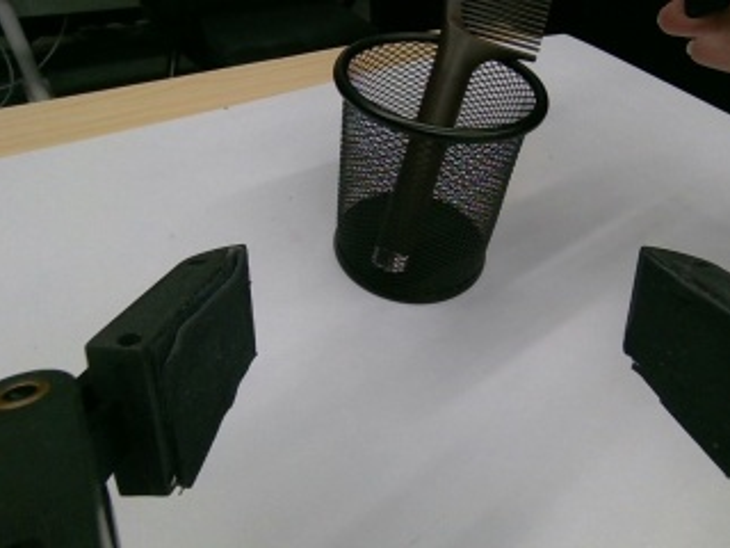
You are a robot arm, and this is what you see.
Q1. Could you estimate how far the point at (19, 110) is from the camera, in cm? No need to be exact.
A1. 38 cm.

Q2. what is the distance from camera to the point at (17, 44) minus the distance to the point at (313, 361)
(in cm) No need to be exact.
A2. 113 cm.

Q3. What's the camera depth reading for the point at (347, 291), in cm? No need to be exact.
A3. 25 cm.

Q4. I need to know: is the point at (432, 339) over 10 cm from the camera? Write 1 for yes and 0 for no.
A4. 1

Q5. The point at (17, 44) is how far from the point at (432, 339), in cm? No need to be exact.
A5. 158 cm.

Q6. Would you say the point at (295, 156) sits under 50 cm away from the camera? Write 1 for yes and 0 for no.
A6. 1

